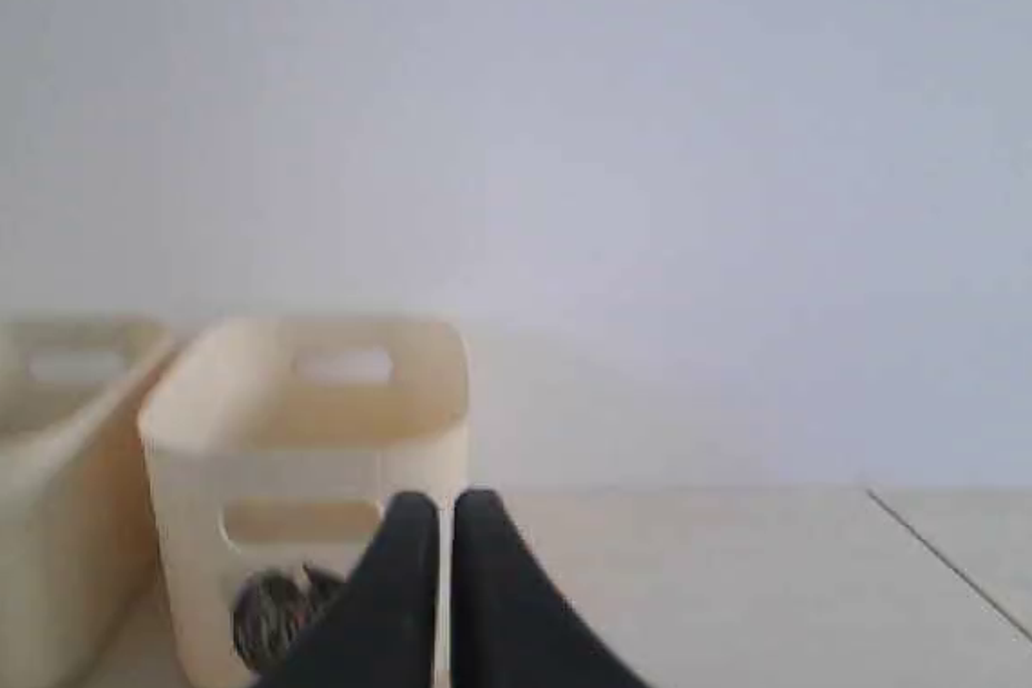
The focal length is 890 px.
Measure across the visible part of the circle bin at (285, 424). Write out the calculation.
Real span ≈ 15.9 cm
Opposite edges: (157, 520), (466, 468)
Span in pixels = √((466 - 157)² + (520 - 468)²) = 313 px
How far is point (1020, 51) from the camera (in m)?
0.617
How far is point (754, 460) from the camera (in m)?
0.701
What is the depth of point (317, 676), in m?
0.073
